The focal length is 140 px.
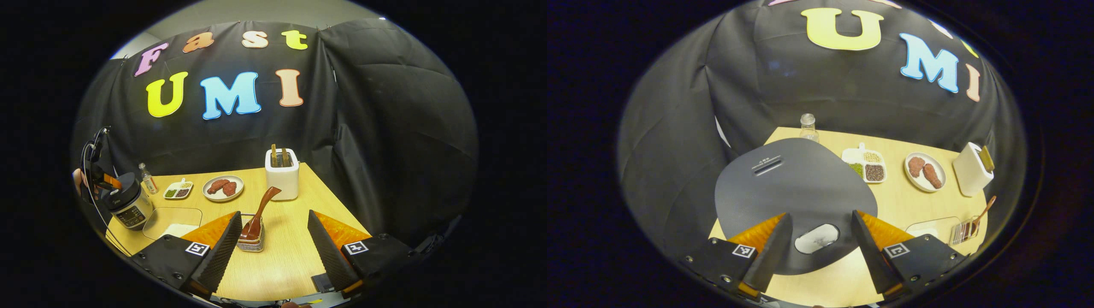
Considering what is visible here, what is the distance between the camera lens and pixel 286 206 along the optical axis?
48.0 cm

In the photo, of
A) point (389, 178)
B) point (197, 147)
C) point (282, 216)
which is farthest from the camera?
point (197, 147)

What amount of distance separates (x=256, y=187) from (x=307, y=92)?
0.735m

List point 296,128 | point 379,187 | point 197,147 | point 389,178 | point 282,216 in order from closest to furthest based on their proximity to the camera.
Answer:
1. point 282,216
2. point 389,178
3. point 379,187
4. point 197,147
5. point 296,128

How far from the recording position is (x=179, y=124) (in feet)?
2.171

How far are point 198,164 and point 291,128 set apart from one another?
0.660 m

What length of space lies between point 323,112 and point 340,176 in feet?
1.695

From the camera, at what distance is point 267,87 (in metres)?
0.737

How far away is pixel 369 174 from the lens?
67.7 centimetres

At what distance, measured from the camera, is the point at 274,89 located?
75.2 centimetres

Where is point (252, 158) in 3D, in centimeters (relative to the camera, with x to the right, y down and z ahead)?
(-14.2, 0.8, 86.2)

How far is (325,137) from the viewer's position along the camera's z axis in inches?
35.51

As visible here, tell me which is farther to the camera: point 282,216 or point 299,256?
point 282,216

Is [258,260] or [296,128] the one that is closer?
[258,260]

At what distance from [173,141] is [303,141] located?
0.868 m

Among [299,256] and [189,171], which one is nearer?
[299,256]

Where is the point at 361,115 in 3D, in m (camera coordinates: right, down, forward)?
(0.527, -0.292, 0.668)

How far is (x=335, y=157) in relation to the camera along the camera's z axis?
885 mm

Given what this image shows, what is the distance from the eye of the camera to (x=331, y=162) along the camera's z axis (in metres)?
0.908

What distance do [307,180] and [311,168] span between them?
1.080ft

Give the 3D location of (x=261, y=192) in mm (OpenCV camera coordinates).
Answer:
(-54, 175, 578)

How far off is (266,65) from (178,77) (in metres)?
0.577

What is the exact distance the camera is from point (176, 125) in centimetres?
65.7
